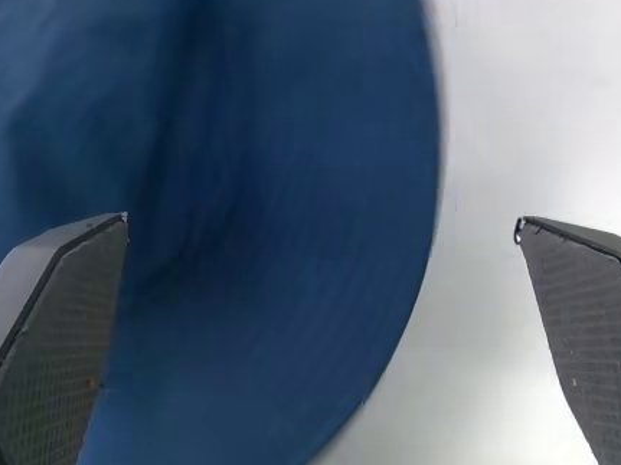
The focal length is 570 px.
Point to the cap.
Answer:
[170, 173]

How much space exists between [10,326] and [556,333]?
8.1 centimetres

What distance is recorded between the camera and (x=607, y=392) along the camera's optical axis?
8.3 centimetres

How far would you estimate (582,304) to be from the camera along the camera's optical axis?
88 millimetres

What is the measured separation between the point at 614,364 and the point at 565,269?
17mm

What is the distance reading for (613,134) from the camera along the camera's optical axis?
0.22m

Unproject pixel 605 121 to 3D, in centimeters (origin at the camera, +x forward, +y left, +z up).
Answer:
(22.4, -11.4, 4.3)

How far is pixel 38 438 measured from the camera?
67 millimetres

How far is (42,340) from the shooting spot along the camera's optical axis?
67 millimetres

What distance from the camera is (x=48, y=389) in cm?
6.9

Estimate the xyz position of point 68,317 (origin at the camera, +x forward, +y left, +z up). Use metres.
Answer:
(0.074, 0.032, -0.011)

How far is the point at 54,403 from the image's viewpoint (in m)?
0.07

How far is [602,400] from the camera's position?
84mm
